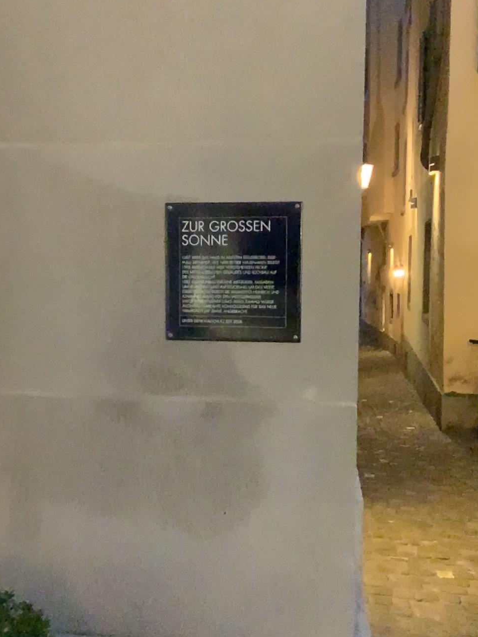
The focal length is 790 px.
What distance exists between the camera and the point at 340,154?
5.18ft

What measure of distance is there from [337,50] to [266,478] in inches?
34.1

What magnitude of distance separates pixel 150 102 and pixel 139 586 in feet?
3.33

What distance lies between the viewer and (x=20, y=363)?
1697 mm

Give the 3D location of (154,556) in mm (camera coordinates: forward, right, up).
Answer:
(1669, -179, -506)

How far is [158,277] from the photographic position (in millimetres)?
1629

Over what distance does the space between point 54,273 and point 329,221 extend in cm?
59

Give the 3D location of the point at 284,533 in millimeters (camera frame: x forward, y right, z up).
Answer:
(1611, 94, -442)

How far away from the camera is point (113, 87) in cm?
163

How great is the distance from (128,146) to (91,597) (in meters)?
0.96

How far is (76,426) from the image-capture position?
1.68m

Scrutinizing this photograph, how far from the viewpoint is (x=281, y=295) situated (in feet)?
5.20

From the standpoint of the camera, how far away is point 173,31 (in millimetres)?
1596

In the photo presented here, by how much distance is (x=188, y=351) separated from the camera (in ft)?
5.35

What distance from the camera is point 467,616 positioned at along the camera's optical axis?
344cm

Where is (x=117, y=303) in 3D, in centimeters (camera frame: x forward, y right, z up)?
(165, -25, 3)

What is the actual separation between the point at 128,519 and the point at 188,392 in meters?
0.31
